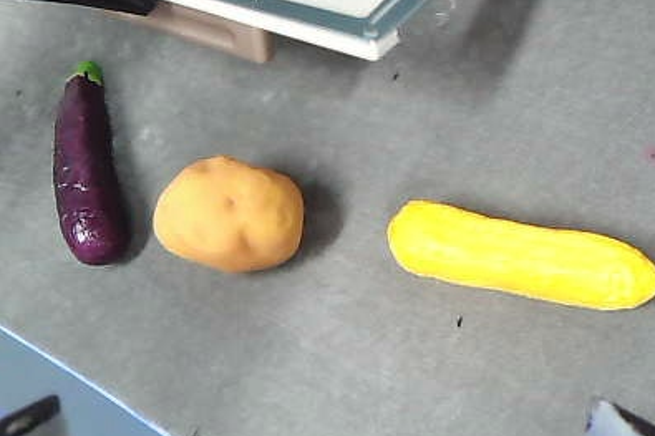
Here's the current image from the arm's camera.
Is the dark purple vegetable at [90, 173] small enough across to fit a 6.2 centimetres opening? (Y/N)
Y
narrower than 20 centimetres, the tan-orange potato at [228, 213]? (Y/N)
Y
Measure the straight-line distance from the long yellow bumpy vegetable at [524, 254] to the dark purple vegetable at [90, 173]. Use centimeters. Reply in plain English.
27.6 centimetres
